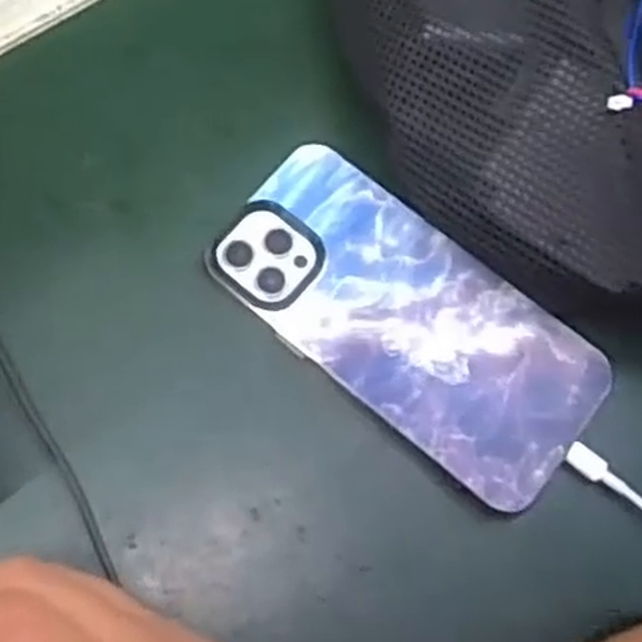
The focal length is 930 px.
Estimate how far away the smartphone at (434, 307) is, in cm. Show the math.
Opposite edges: (249, 199), (569, 454)
True span across the view ≈ 16.6 cm
Span in the image = √((569 - 249)² + (454 - 199)²) = 409 px
Depth = focal length × true span / span in the image = 930 × 16.6 / 409 = 37.7 cm
